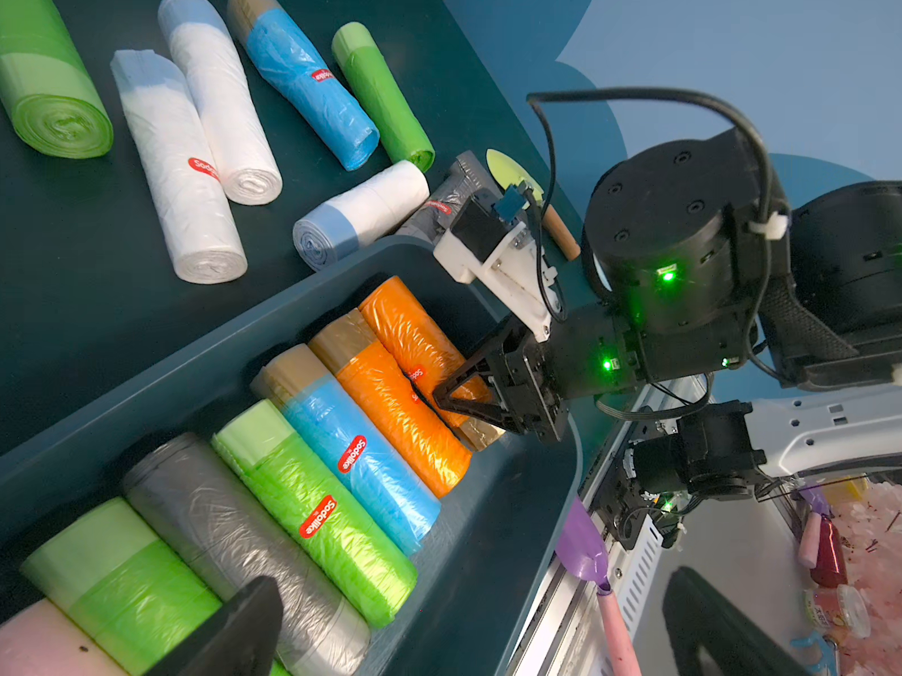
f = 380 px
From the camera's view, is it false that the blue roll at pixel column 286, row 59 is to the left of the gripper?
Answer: No
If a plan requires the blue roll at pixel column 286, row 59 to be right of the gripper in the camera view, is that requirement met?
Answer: No
